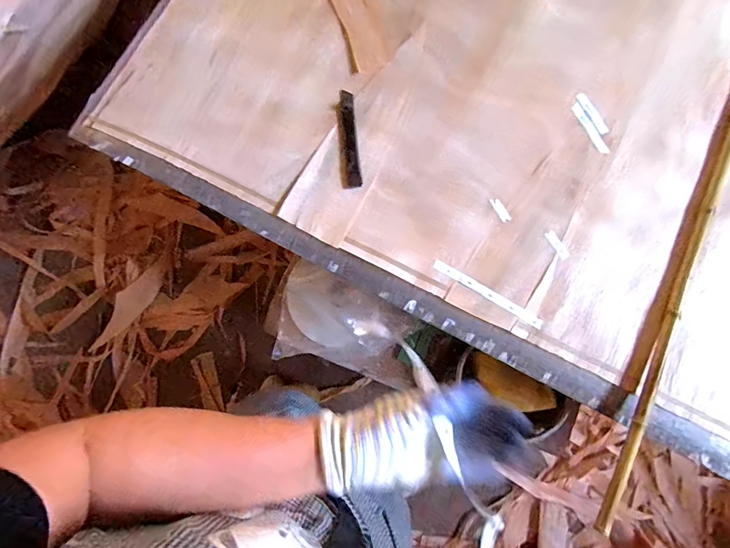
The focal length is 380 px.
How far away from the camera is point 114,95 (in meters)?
0.640

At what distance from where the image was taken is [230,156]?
58.0 cm

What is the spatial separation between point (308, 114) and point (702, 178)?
0.579 meters

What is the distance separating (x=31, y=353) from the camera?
138.1 cm

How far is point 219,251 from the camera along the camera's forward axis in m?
1.395

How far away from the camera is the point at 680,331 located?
50.2cm

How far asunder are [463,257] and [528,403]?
0.278m

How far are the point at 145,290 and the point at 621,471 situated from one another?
1.542 meters

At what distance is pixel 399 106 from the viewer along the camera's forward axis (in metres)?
0.578

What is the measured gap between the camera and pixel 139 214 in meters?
1.403

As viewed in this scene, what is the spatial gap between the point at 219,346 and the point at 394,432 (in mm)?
1191

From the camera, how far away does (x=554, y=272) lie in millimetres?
527

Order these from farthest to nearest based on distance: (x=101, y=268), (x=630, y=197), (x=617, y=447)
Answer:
(x=101, y=268) → (x=617, y=447) → (x=630, y=197)

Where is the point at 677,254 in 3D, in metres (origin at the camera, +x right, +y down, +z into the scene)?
(0.429, -0.027, 0.521)

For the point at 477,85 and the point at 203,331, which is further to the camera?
the point at 203,331

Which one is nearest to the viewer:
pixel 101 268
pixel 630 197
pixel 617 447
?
pixel 630 197

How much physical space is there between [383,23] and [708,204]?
54.2cm

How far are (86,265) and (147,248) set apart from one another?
207 mm

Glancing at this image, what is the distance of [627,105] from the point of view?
1.881ft

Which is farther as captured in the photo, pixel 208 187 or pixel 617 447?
pixel 617 447

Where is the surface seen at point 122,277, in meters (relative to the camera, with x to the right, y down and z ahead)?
(-0.913, 0.012, 1.433)

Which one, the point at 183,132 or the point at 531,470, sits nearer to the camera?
the point at 183,132

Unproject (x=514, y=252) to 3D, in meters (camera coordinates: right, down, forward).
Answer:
(0.210, -0.030, 0.535)
